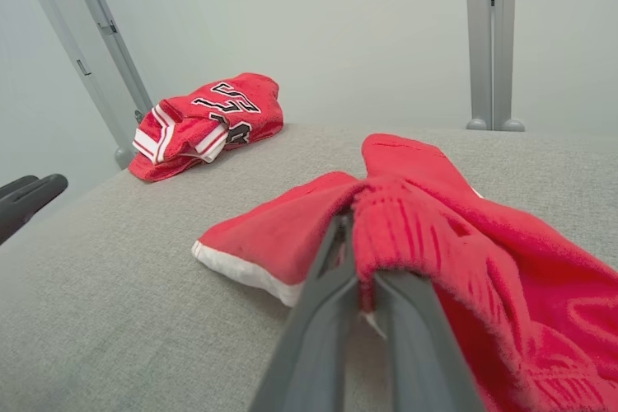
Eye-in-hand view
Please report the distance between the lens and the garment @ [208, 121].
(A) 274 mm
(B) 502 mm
(B)
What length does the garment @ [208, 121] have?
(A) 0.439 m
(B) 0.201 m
(B)
